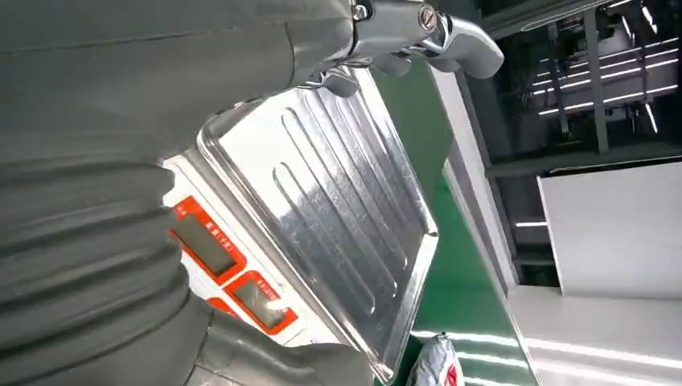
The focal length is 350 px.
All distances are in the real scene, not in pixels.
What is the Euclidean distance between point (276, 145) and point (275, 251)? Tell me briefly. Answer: 0.079 metres or so.
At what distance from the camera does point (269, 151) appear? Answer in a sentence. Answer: Point (269, 151) sits about 0.255 metres away.
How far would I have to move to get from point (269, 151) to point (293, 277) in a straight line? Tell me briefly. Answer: Close to 0.095 metres.
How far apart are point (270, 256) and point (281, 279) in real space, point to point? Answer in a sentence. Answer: My estimate is 0.020 metres.
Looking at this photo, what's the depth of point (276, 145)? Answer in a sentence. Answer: I'd say 0.261 metres.
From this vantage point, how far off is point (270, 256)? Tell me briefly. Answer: Estimated at 0.244 metres.
